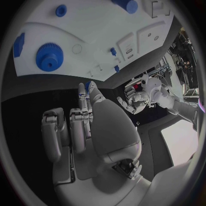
point [84, 70] depth estimate	7 inches
shallower of point [103, 76] and point [83, 61]	point [83, 61]
depth at point [84, 53]	5 inches
point [122, 65]/point [67, 74] closer to camera	point [67, 74]
point [119, 79] depth (from camera)	19 inches
